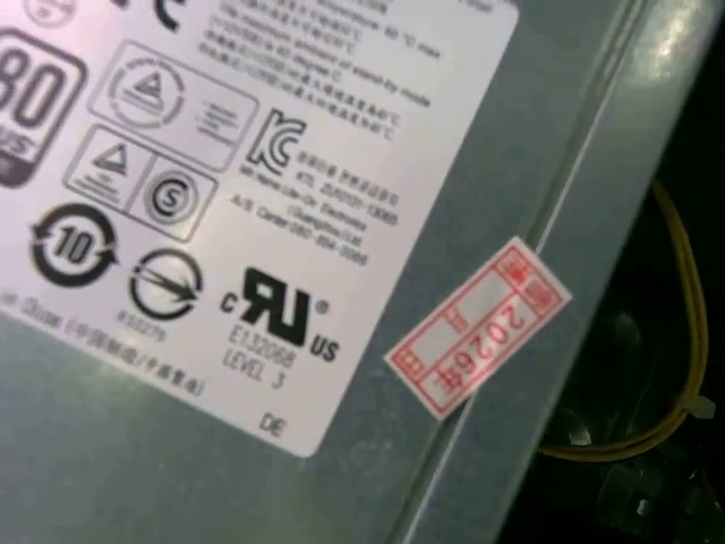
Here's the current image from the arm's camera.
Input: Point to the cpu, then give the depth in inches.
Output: not in view
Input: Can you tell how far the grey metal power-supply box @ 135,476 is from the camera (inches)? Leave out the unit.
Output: 1.4
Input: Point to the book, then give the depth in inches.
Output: book not found
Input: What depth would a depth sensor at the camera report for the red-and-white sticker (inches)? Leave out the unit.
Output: 1.4
